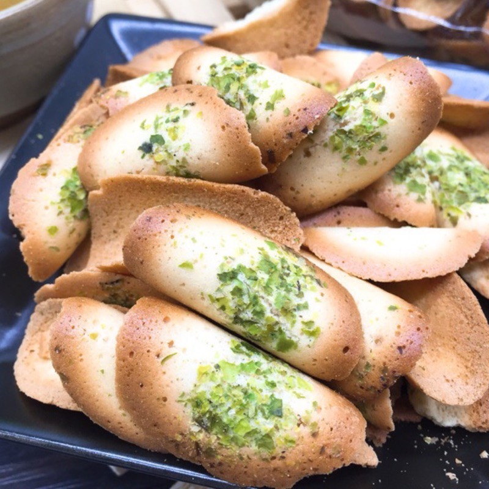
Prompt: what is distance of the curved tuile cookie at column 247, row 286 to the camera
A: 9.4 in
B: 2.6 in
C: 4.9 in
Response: A: 9.4 in

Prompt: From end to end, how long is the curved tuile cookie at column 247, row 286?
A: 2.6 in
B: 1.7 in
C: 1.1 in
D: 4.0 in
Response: A: 2.6 in

